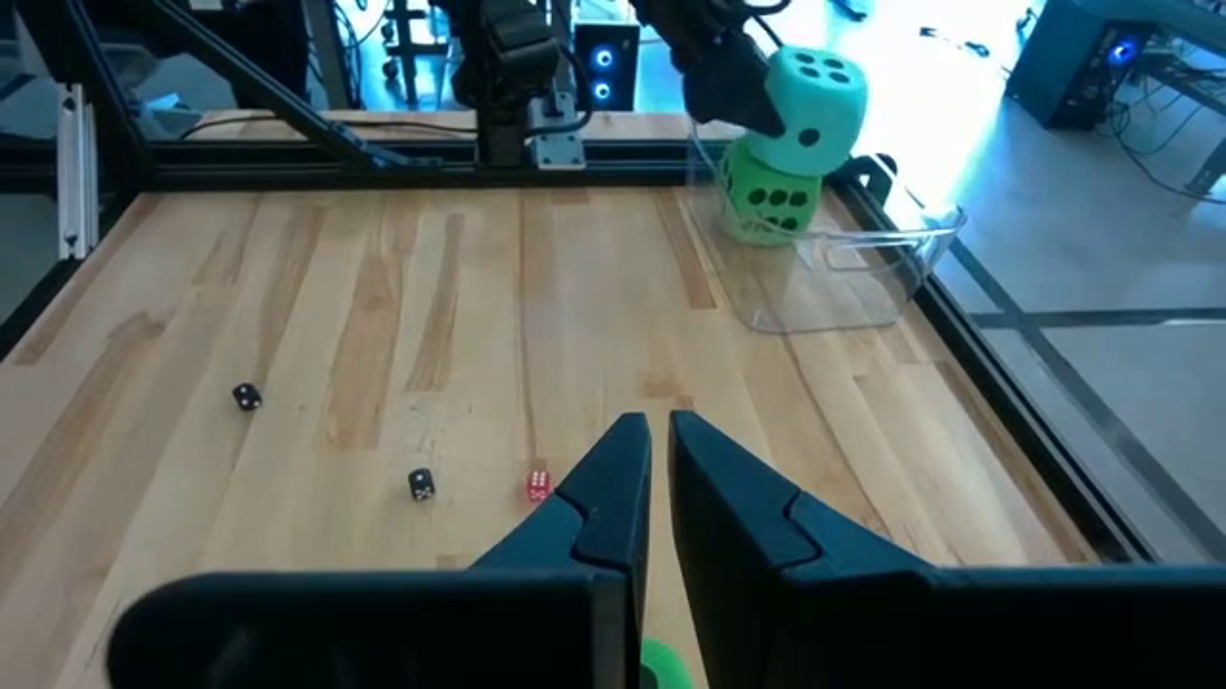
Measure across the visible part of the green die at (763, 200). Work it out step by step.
True size ≈ 9.1 cm
Edge pixels: (721, 180), (809, 223)
Apparent size = √((809 - 721)² + (223 - 180)²) = 98 px
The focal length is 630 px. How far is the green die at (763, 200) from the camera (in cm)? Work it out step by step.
Depth = focal length · true size / apparent size = 630 · 9.1 / 98 = 58.5 cm
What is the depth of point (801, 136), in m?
0.515
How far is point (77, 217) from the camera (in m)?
0.534
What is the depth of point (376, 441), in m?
0.415
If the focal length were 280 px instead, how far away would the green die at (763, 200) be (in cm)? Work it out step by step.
Depth = focal length · true size / apparent size = 280 · 9.1 / 98 = 26.0 cm
